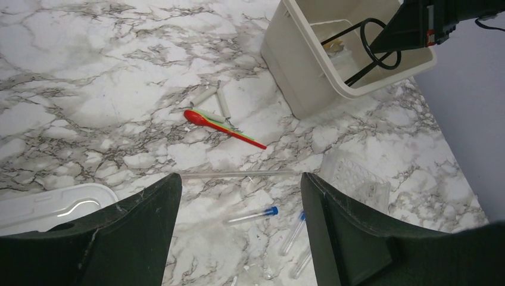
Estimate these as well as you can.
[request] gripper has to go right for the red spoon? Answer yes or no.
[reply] No
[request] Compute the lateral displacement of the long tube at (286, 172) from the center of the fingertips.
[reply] Right by 2.5 in
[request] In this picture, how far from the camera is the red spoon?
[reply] 15.8 in
